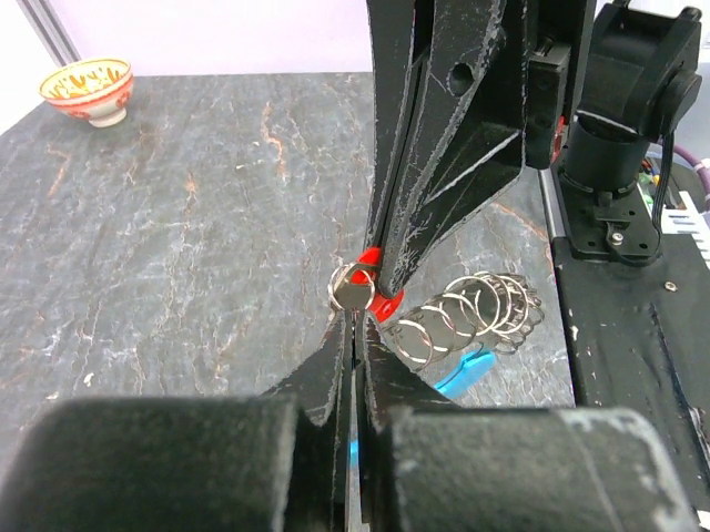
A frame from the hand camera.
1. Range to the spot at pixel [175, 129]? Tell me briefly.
Maybe 55.9 centimetres.
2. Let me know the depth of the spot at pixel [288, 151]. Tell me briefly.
Looks like 50.3 centimetres.
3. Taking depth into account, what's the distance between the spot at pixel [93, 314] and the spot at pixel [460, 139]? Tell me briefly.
About 34.7 centimetres.
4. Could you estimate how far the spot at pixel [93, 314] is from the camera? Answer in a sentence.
I'd estimate 36.7 centimetres.
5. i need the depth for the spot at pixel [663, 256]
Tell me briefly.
Roughly 35.0 centimetres.
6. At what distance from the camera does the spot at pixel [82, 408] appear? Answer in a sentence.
Its depth is about 3.3 centimetres.
